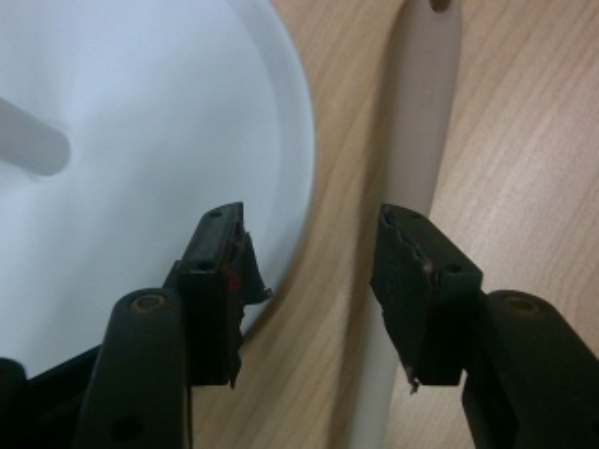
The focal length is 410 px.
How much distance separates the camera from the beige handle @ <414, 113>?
~149 mm
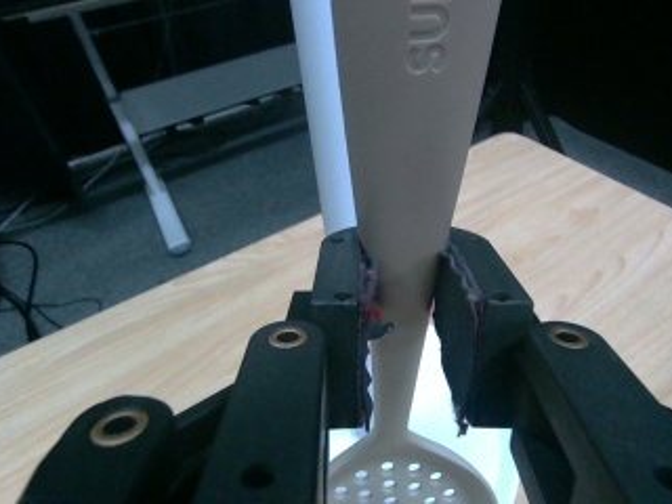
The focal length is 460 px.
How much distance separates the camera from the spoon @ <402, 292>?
~97 mm
